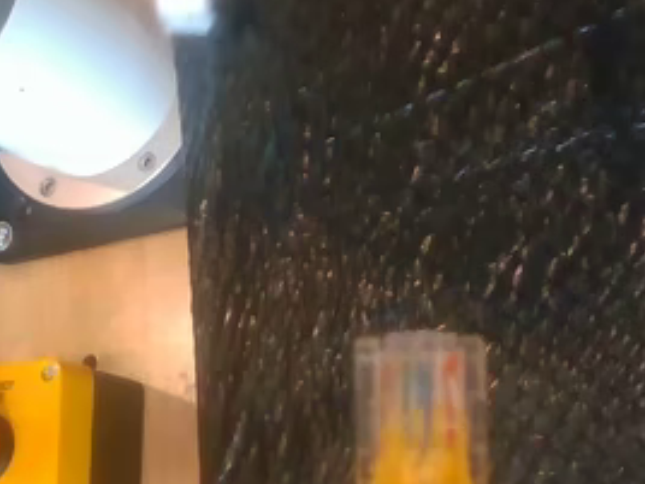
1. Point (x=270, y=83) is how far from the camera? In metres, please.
0.549
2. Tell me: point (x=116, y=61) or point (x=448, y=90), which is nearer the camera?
point (x=448, y=90)
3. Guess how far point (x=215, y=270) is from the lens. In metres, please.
0.551
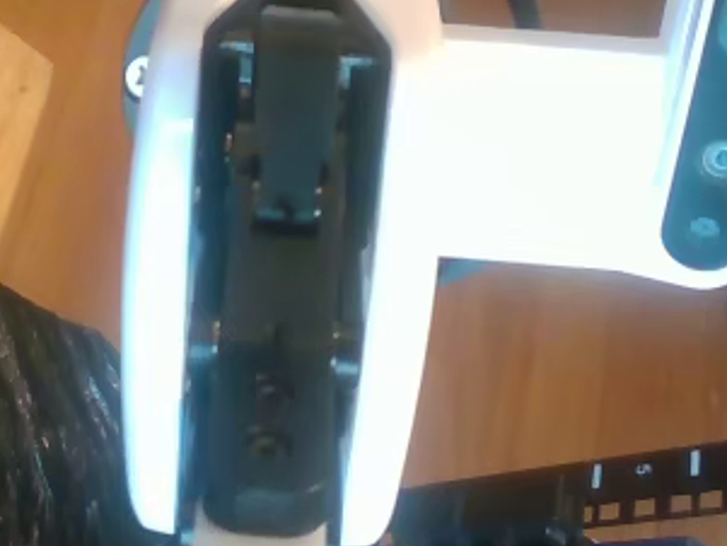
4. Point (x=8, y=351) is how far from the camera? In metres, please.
0.605
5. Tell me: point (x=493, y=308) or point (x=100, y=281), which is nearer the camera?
point (x=100, y=281)
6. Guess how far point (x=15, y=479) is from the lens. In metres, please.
0.596
